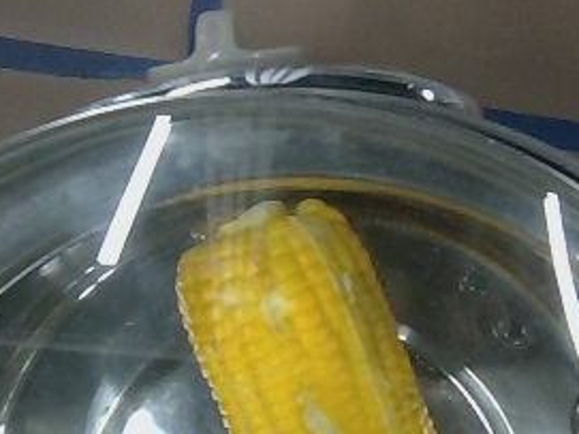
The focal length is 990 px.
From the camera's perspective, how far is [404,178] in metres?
0.225

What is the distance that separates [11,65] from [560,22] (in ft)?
0.592

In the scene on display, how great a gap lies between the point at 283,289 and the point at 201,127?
4.8cm

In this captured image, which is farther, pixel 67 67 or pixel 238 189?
pixel 67 67

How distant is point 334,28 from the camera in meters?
0.328

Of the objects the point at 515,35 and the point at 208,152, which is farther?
the point at 515,35

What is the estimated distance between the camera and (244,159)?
0.742 ft

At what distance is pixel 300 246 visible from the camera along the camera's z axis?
242 mm

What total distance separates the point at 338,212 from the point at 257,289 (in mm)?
27

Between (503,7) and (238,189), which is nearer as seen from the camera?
(238,189)

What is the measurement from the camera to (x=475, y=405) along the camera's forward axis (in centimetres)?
28.2

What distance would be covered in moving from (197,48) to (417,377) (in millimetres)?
130

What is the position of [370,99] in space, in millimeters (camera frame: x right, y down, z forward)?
(18, -25, 216)

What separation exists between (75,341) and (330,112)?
0.352 ft

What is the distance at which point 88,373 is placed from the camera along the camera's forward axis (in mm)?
286

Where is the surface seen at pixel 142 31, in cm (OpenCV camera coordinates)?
(-4.8, -6.0, 33.2)

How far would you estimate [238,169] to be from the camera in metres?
0.228

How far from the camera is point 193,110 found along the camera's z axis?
0.705 feet

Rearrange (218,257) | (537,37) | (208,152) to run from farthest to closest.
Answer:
(537,37) → (218,257) → (208,152)

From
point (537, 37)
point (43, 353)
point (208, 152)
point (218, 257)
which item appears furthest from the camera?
point (537, 37)

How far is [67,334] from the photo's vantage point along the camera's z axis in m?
0.273

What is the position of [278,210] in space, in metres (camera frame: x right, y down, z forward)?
(-0.003, -0.001, 0.241)

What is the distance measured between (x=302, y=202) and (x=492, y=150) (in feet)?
0.163
